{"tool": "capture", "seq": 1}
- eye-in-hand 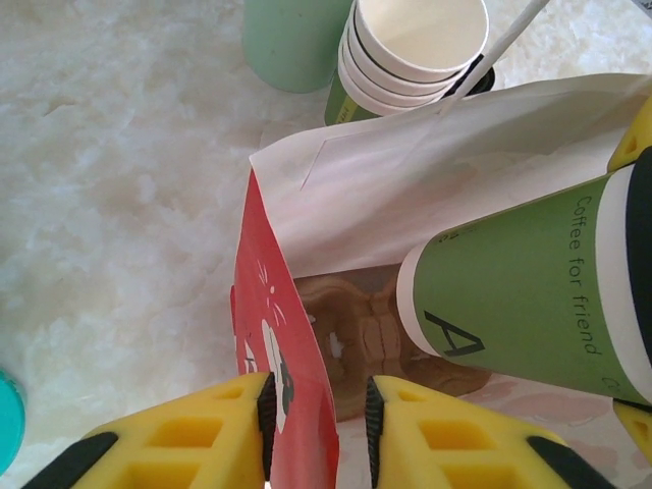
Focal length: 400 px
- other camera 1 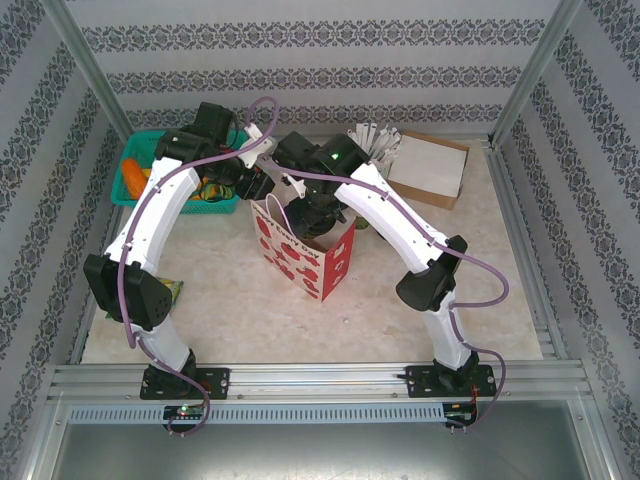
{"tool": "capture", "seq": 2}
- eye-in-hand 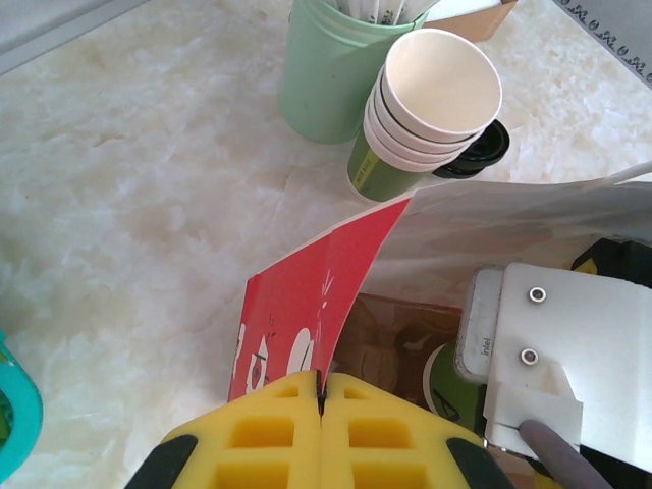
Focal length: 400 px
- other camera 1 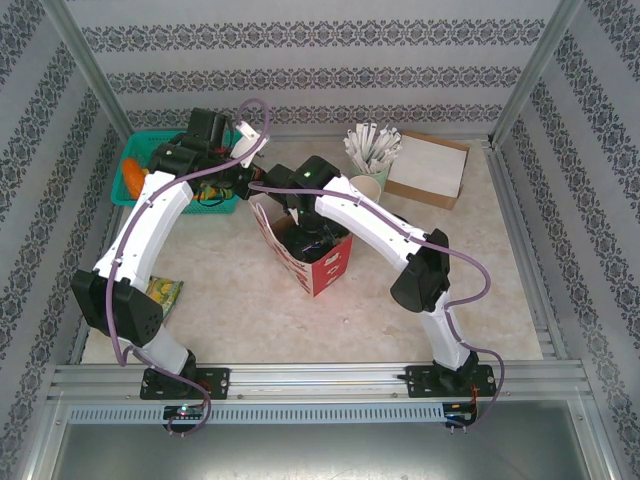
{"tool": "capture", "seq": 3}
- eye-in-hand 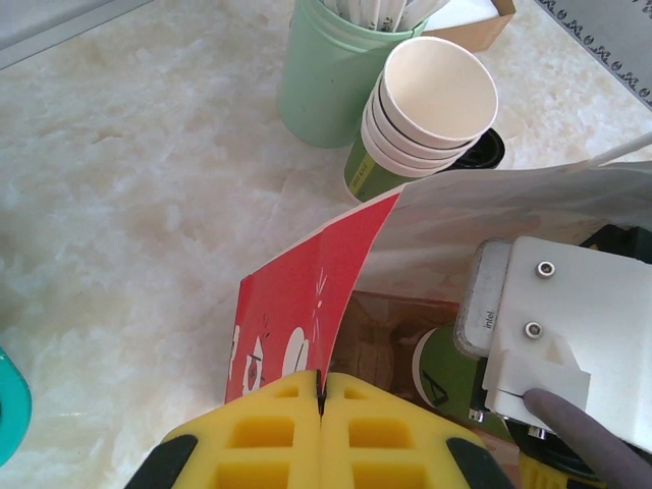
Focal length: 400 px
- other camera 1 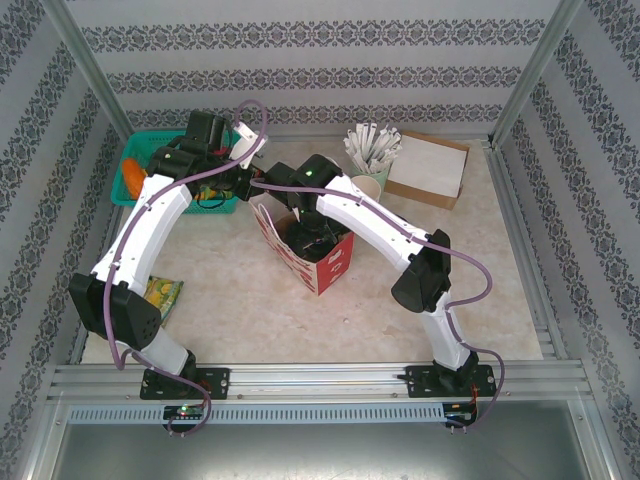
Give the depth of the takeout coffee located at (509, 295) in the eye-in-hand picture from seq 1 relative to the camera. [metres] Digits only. 0.135
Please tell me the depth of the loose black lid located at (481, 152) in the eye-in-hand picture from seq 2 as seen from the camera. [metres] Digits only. 0.410
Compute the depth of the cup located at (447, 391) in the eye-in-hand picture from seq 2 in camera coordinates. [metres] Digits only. 0.255
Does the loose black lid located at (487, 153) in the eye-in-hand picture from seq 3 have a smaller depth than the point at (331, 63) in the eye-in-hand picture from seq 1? no
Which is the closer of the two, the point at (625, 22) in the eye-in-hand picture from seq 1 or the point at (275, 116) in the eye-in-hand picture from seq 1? point at (275, 116) in the eye-in-hand picture from seq 1
